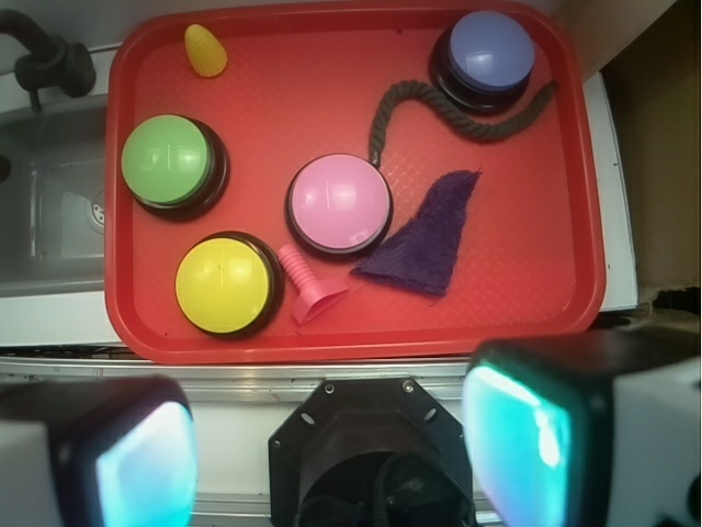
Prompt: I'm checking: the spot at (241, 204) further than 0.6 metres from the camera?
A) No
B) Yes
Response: A)

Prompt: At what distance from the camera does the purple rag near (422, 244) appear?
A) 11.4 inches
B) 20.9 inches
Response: A)

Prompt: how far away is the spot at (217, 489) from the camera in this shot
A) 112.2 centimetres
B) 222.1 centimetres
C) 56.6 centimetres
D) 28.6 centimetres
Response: D)

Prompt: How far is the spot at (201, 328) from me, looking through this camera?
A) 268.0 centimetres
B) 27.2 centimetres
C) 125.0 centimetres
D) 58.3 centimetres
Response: B)

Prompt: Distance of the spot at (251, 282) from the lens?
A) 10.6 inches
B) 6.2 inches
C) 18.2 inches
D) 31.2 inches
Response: A)

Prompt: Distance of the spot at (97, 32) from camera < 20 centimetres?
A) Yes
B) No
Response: B)

